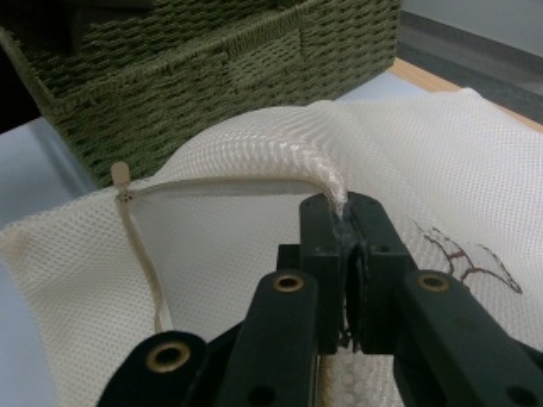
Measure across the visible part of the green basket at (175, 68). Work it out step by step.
True size: about 35.6 cm
Opposite edges: (38, 106), (394, 54)
Size in the image = sqrt((394 - 38)^2 + (106 - 54)^2) = 360 px
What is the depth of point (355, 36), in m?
0.39
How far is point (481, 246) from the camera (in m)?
0.28
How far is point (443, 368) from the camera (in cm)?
5.4
